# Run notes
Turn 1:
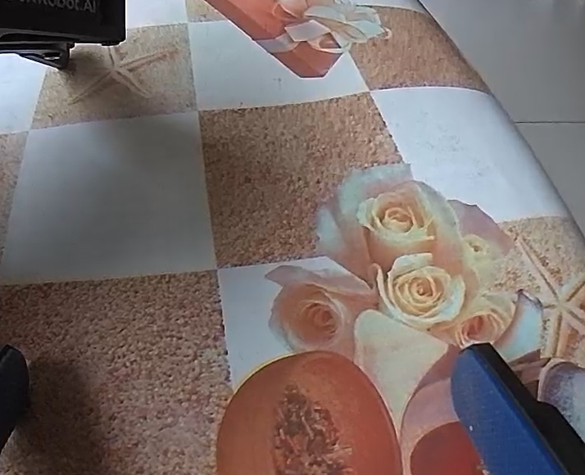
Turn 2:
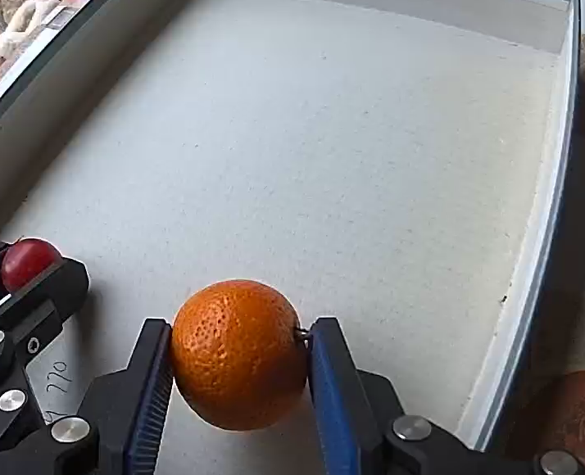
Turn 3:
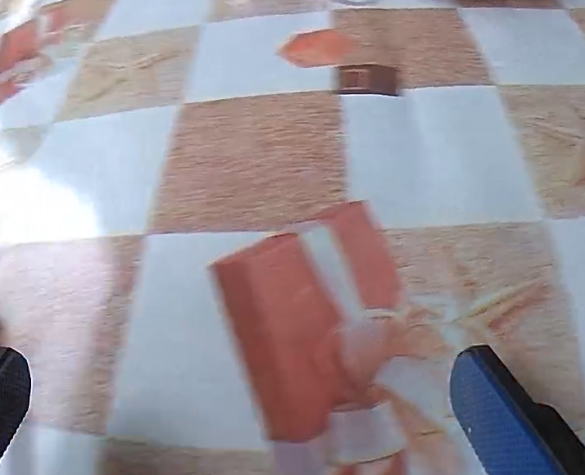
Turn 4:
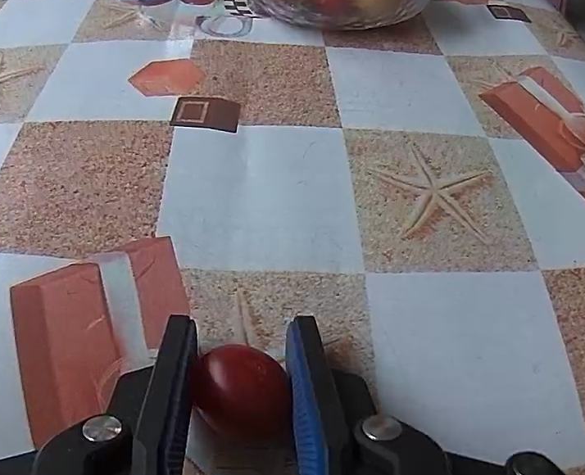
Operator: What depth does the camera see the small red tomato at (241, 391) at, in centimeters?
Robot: approximately 10.7 cm
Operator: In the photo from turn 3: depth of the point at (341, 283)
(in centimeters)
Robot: approximately 14.0 cm
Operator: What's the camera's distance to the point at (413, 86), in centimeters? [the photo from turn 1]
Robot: approximately 18.4 cm
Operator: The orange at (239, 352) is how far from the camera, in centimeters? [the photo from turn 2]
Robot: approximately 10.7 cm
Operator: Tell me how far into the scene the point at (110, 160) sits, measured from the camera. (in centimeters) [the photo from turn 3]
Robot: approximately 18.1 cm
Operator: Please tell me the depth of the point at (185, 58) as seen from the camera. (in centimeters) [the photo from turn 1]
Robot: approximately 19.2 cm
